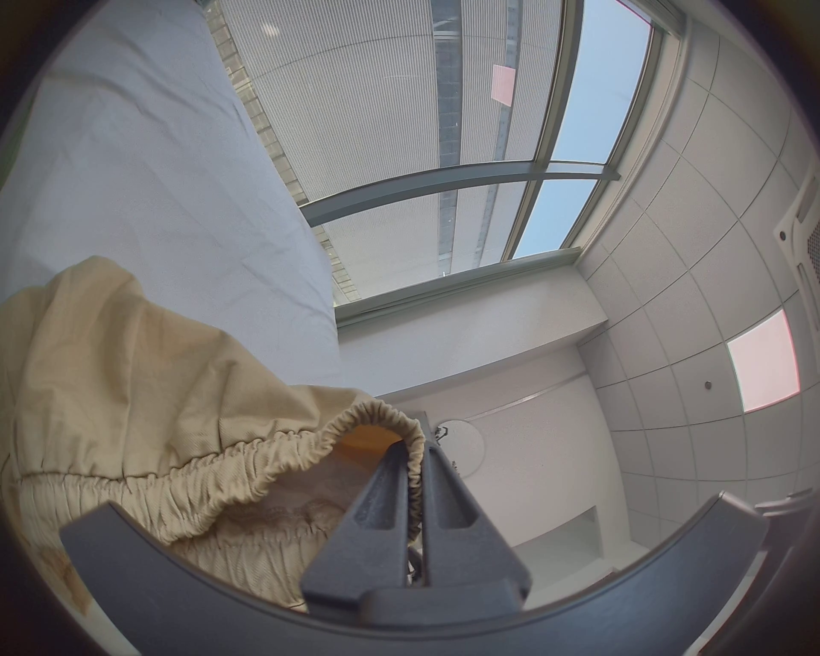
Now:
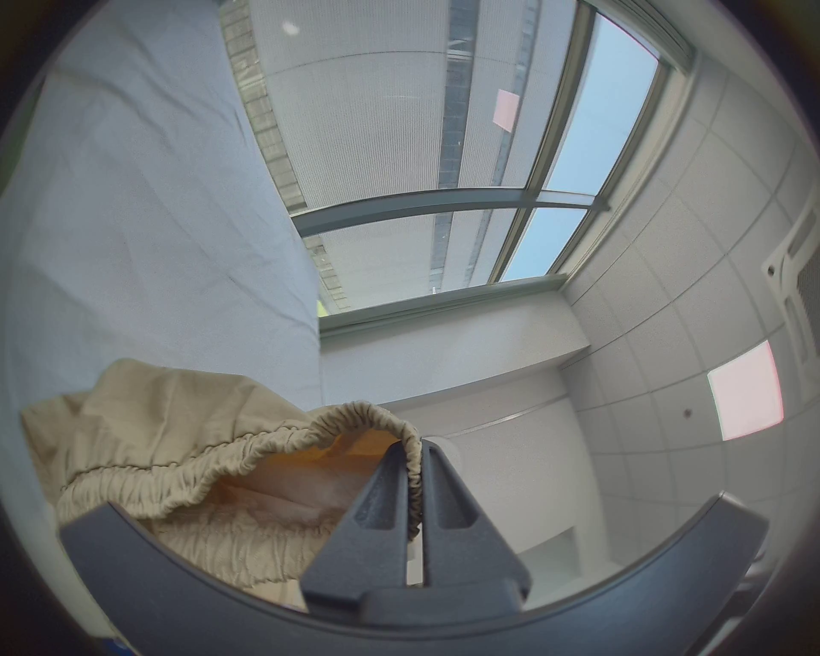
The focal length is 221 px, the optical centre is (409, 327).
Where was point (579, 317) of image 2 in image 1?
[595, 291]
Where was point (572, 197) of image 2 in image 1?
[581, 166]
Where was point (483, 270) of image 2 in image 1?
[492, 250]
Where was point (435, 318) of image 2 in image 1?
[450, 300]
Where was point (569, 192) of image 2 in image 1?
[578, 161]
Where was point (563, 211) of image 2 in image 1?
[573, 182]
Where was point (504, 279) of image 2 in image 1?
[517, 256]
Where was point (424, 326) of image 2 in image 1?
[439, 309]
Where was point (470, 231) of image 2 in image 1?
[476, 212]
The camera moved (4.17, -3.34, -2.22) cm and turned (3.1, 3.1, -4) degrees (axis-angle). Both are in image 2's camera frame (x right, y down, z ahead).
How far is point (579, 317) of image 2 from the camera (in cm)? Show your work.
In image 1: (595, 291)
Lens distortion: too large to triangulate
Depth by eye ≈ 217.3 cm
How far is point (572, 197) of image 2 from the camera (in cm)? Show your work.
In image 1: (581, 166)
Lens distortion: too large to triangulate
Depth by eye ≈ 140.5 cm
